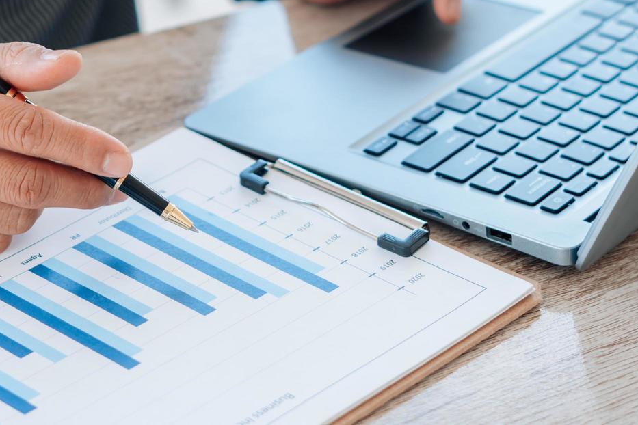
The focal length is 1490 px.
| the spot at (271, 173) depth estimate (cm) | 62 |
| the laptop key at (543, 46) depth estimate (cm) | 70 |
| the spot at (171, 65) depth estimate (cm) | 74 |
